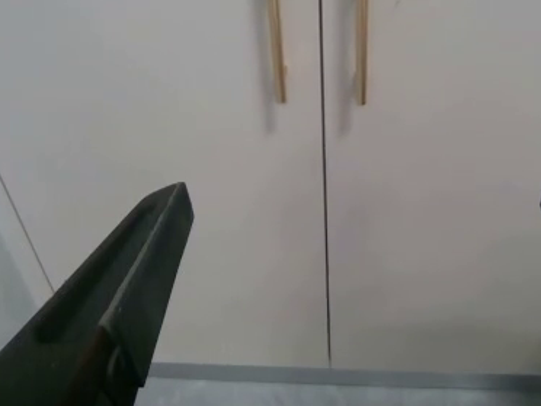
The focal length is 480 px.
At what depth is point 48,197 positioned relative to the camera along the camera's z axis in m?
0.631

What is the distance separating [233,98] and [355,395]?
568 millimetres

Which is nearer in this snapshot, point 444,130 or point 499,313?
point 444,130

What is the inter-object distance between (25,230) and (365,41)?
19.90 inches

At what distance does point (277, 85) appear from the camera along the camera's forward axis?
1.555 feet

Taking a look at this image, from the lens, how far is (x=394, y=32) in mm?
454

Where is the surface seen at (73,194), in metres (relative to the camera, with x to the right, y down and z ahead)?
(-0.241, -0.010, 0.622)

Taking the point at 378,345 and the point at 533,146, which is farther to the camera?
the point at 378,345

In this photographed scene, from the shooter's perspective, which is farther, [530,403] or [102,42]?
[530,403]

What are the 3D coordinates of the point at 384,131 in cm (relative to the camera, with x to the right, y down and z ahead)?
(12.5, -7.8, 51.1)

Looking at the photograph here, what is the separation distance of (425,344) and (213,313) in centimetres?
32.0

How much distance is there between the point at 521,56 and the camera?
44.4cm

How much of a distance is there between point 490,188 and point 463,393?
1.476 feet

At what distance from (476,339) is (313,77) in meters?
0.454

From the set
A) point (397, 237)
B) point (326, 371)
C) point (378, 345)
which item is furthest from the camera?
point (326, 371)

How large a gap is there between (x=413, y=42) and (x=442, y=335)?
1.400ft

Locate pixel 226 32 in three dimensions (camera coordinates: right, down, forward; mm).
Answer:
(-43, -168, 483)

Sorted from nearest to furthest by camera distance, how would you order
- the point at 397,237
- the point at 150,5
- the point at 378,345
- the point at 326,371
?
the point at 150,5 < the point at 397,237 < the point at 378,345 < the point at 326,371

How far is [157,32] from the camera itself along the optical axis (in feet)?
1.624

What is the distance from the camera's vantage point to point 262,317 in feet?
2.293

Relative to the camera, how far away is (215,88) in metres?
0.517

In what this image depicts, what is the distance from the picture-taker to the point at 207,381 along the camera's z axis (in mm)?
866

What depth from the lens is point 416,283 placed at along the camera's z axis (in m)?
0.620
